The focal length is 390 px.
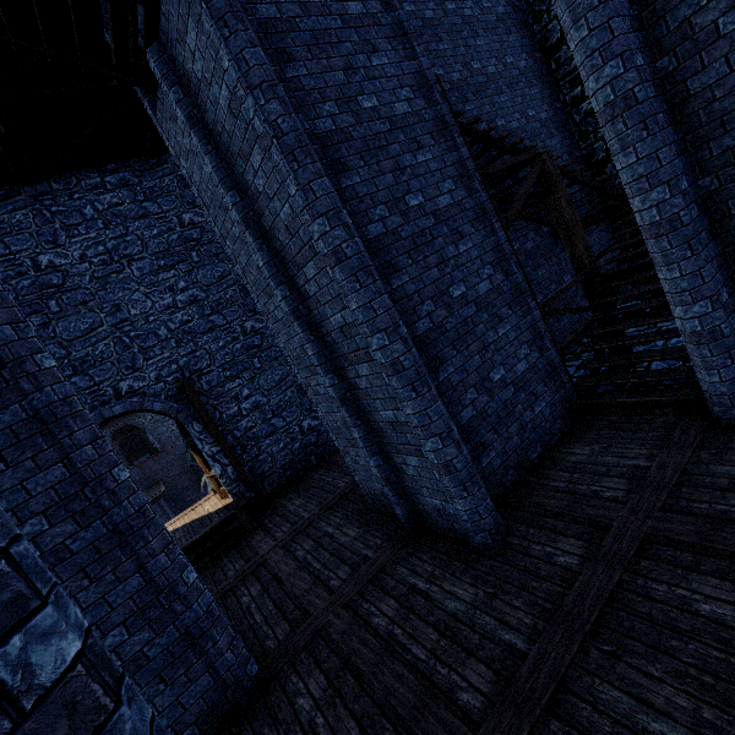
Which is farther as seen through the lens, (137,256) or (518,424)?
(137,256)

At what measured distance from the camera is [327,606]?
572 cm

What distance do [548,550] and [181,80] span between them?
7.74 meters

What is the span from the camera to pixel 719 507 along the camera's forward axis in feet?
13.6

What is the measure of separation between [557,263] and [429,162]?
6.36 metres

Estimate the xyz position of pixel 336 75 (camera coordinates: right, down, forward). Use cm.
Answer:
(-43, -403, 544)

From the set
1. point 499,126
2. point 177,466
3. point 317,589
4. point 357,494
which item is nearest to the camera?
point 317,589

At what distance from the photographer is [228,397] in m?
11.1

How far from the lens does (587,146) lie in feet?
38.9

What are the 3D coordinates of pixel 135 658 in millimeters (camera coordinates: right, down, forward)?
(-2582, 3244, 4382)

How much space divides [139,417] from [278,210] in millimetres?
38427

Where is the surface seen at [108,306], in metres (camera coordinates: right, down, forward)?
(-6.55, -1.53, 10.00)

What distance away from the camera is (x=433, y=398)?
16.2 feet

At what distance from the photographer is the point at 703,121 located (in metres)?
4.62

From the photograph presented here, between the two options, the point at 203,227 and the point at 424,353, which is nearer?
the point at 424,353

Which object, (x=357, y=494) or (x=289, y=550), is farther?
(x=357, y=494)

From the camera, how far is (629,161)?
4661 millimetres

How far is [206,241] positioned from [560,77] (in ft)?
37.6

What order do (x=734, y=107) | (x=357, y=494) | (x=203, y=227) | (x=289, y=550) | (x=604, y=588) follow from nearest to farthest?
(x=604, y=588)
(x=734, y=107)
(x=289, y=550)
(x=357, y=494)
(x=203, y=227)

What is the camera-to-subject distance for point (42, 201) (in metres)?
9.58

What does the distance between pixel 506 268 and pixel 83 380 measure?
9.90 m

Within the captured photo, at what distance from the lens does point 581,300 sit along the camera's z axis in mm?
11124

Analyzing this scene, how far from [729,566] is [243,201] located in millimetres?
6902
